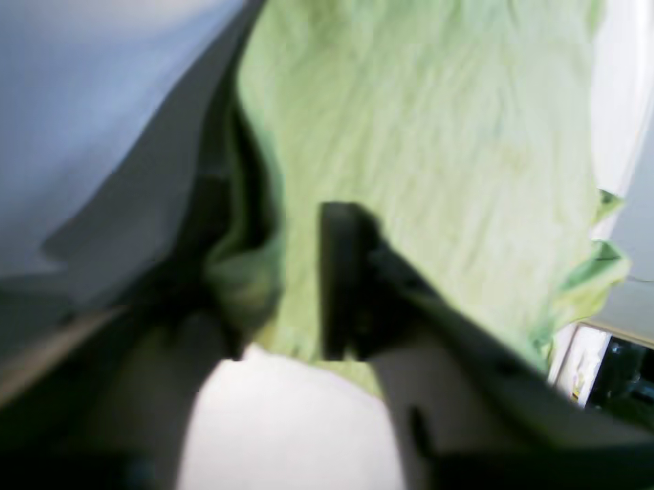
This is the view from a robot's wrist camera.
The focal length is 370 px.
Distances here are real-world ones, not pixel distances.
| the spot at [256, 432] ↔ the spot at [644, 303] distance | 73.7 cm |
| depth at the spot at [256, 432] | 15.5 cm |
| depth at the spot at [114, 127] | 9.8 cm |
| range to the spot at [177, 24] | 10.1 cm |
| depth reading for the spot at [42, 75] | 8.1 cm |
